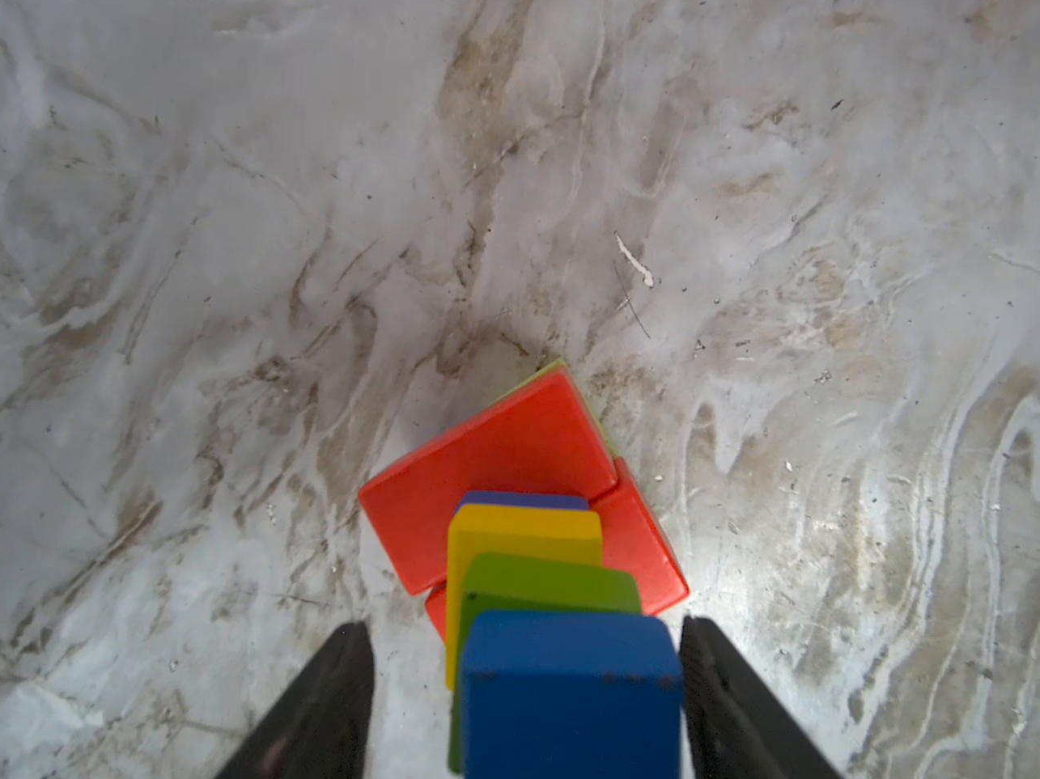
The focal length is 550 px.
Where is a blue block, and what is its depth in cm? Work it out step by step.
Position in the image: (569, 683)
Opposite edges: (462, 709), (680, 709)
Size in pixels = 680 − 462 = 218 px
True size ≈ 2.8 cm
Depth = focal length × true size ÷ size in pixels = 550 × 2.8 ÷ 218 = 7.1 cm
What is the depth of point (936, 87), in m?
0.16
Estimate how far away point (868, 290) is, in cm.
16.7
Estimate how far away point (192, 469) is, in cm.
18.9
